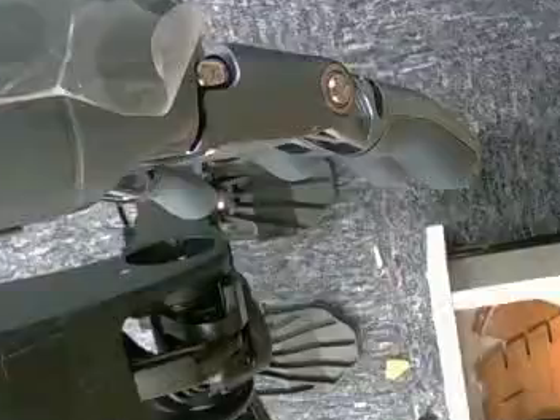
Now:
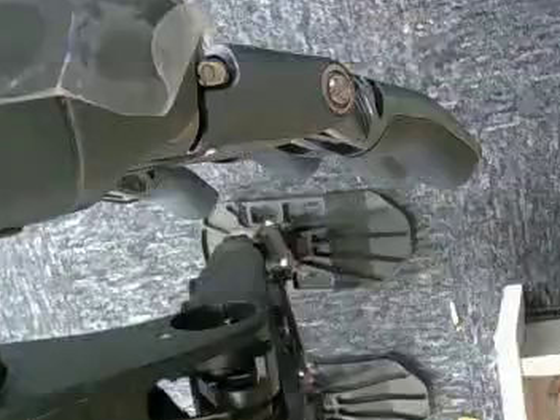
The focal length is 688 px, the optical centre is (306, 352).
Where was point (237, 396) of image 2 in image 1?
[207, 329]
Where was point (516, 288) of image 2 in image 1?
[437, 228]
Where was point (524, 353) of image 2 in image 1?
[454, 287]
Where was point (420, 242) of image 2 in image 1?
[342, 187]
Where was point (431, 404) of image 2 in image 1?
[360, 350]
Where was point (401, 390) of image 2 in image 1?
[330, 337]
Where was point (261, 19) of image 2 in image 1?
out of view
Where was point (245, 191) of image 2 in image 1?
hidden
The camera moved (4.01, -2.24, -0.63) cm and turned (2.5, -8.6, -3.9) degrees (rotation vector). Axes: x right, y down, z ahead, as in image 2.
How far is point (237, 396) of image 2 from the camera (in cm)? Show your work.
In image 1: (207, 329)
Lens distortion: small
With the camera's turn undone = (207, 329) rotated by (-2.5, 8.6, 3.9) degrees = (312, 356)
Parallax in x = 312 - 237 = 75 px
Pixels from centre = 312 - 306 = 6 px
Depth = (focal length × move right - pixels from centre × move ahead) / parallax = (688 × 4.01 - 6 × (-0.63)) / 75 = (2758.88 - (-3.78)) / 75 = 2762.66 / 75 = 36.8 cm
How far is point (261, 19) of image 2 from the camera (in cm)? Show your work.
In image 1: out of view, so can't triangulate
Depth ≈ 76.1 cm
